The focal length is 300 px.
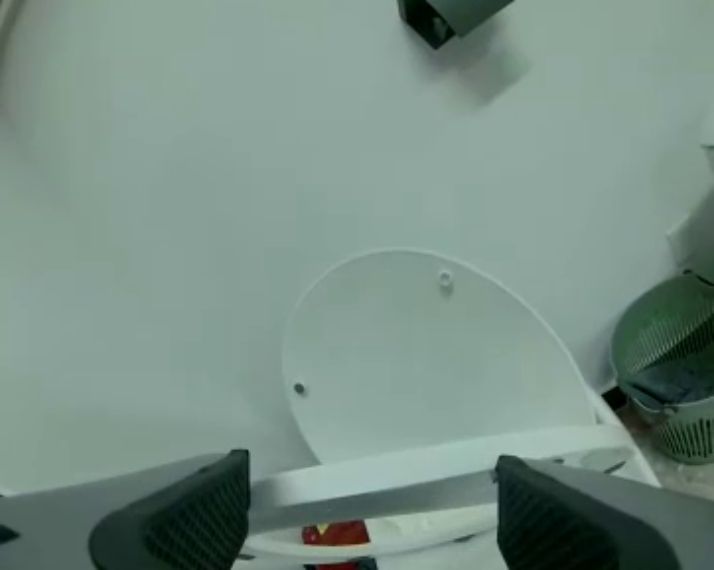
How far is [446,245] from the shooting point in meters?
0.626

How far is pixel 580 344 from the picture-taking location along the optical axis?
0.630 meters

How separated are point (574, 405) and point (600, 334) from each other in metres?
0.485

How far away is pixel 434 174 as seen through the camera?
1.910 ft

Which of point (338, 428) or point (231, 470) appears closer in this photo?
point (231, 470)

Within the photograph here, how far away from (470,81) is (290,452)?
115.7 centimetres

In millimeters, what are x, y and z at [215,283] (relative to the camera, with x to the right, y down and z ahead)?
(-387, -9, 778)

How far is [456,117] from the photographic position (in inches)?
21.09

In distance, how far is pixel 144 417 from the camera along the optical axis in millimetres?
651

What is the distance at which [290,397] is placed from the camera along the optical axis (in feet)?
1.362

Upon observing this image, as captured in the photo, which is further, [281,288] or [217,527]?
[281,288]

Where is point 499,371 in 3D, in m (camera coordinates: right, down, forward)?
(0.165, 0.098, 0.314)

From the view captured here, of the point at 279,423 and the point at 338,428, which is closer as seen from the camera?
the point at 338,428

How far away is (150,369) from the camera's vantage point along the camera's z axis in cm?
74.8

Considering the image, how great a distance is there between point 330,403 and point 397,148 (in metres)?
0.494

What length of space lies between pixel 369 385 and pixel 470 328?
15.1 centimetres

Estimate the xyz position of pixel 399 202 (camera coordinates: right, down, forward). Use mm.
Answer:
(88, -175, 616)

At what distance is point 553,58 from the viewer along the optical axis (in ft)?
1.478

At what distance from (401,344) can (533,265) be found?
1.410ft

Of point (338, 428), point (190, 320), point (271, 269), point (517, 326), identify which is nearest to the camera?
point (517, 326)

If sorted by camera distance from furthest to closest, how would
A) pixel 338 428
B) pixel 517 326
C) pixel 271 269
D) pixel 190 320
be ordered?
1. pixel 190 320
2. pixel 271 269
3. pixel 338 428
4. pixel 517 326

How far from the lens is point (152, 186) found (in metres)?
0.712

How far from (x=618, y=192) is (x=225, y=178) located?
2.893 ft
